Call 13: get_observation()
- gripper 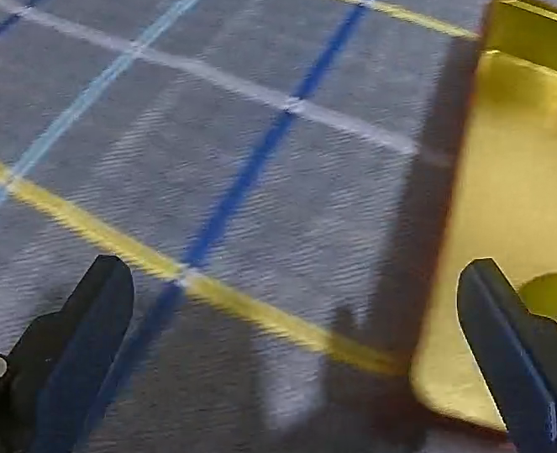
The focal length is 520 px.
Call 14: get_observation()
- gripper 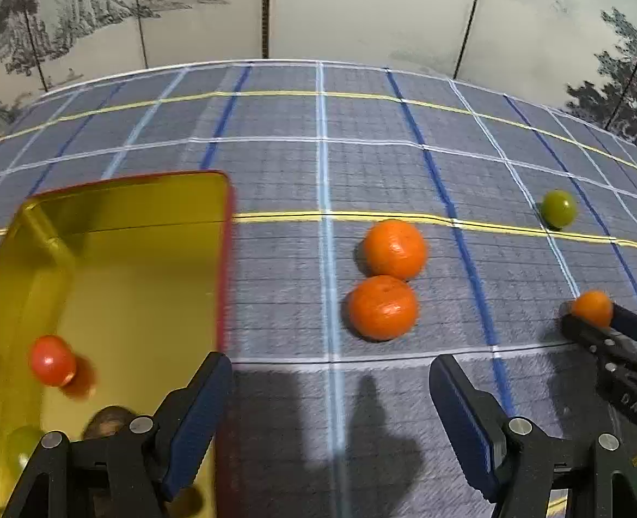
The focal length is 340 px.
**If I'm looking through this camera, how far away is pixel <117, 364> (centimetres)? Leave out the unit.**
16.7

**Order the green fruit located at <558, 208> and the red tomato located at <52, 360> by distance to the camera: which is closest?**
red tomato

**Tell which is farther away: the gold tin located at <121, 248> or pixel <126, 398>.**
gold tin located at <121, 248>

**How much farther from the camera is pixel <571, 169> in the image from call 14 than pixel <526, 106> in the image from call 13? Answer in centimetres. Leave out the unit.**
7.5

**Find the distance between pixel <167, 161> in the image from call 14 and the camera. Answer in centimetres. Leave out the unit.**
28.3

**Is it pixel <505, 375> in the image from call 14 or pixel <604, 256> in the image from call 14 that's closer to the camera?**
pixel <505, 375> in the image from call 14

